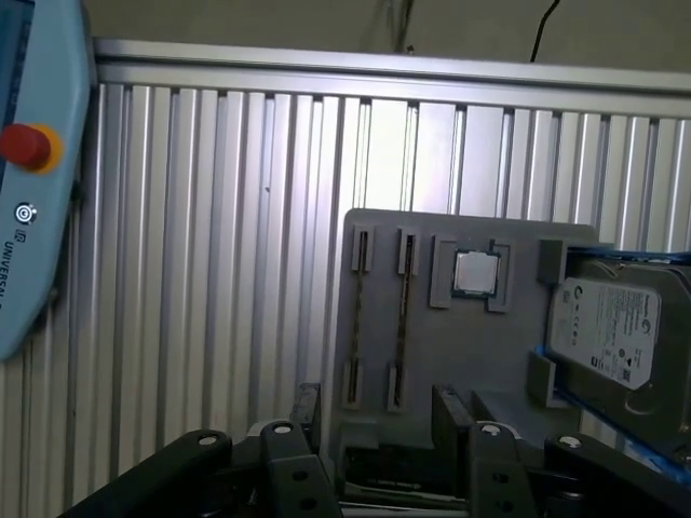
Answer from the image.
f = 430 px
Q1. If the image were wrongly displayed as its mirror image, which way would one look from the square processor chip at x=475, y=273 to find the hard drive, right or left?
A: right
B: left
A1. B

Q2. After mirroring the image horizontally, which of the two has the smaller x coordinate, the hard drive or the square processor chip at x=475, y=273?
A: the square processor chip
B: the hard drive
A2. B

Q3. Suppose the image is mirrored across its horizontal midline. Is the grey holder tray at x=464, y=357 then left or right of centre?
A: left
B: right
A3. B

